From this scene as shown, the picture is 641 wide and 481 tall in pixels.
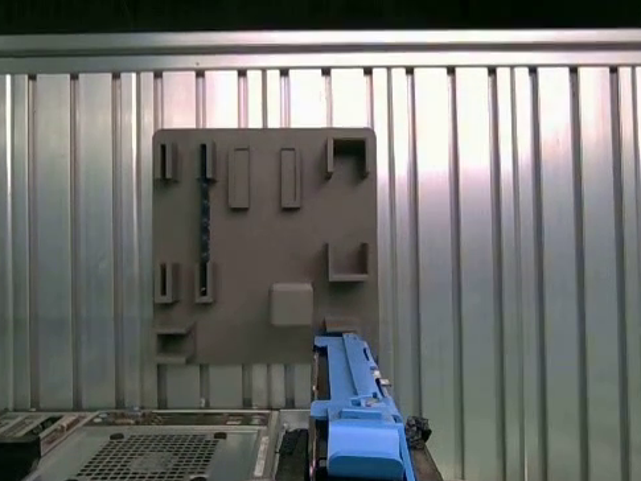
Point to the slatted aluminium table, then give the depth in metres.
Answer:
(559, 243), 0.495 metres

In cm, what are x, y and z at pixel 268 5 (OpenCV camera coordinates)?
(-12.9, -58.6, 129.4)

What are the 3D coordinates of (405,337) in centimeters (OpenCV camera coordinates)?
(7.9, 9.1, 49.2)

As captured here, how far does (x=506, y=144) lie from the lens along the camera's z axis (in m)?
0.49

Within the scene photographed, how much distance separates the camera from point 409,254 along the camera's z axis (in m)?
0.49

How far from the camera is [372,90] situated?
494 mm

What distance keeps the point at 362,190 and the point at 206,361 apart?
8.36 inches

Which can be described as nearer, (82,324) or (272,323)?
(272,323)

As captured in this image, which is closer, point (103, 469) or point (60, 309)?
point (103, 469)

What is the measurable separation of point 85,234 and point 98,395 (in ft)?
0.49

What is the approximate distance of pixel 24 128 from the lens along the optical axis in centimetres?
48.6

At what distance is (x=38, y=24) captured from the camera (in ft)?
4.21

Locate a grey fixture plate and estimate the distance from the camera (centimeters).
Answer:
(262, 243), 47.8 centimeters

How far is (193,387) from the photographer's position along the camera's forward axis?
0.49m

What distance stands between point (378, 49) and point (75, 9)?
110.7cm

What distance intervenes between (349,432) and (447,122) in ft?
1.37

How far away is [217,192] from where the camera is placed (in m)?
0.48

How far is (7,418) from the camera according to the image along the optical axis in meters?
0.46
